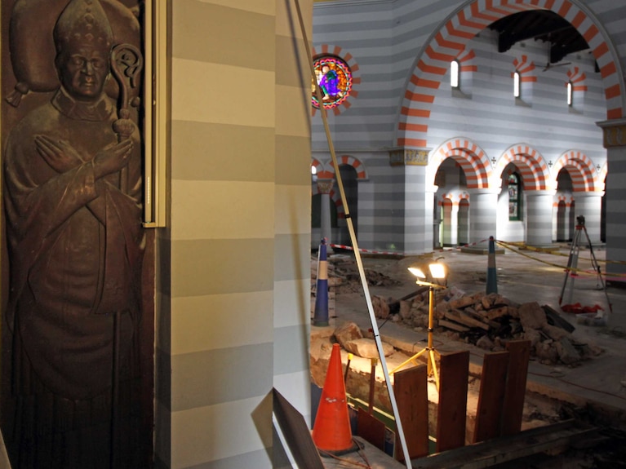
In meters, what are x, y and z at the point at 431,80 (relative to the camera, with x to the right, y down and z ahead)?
(3.16, -4.12, 14.08)

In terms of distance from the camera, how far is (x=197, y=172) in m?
2.27

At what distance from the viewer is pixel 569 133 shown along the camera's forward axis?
60.6 feet

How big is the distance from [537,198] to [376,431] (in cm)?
1704

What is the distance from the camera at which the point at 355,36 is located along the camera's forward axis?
1490cm

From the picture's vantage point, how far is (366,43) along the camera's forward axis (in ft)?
48.7

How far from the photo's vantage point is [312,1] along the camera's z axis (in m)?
2.68

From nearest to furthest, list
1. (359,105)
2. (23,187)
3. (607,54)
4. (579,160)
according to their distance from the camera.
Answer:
(23,187)
(607,54)
(359,105)
(579,160)

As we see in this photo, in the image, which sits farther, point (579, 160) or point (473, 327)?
point (579, 160)

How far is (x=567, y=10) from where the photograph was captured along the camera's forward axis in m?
10.3

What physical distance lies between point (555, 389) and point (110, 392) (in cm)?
368

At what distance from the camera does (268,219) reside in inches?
96.9

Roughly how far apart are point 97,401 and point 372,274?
349 inches

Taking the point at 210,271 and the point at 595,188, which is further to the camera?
the point at 595,188

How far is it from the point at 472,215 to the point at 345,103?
5.80 meters

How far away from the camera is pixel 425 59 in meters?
13.8

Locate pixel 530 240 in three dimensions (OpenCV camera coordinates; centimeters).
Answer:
(774, 20, 1873)

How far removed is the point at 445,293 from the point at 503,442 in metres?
4.09

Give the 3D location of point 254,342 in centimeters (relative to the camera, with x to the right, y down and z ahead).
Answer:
(-27, 50, 244)

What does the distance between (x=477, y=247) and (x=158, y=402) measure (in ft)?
52.4

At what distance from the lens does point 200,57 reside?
7.46 ft

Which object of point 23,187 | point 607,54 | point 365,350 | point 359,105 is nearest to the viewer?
point 23,187

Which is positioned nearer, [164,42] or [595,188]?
[164,42]
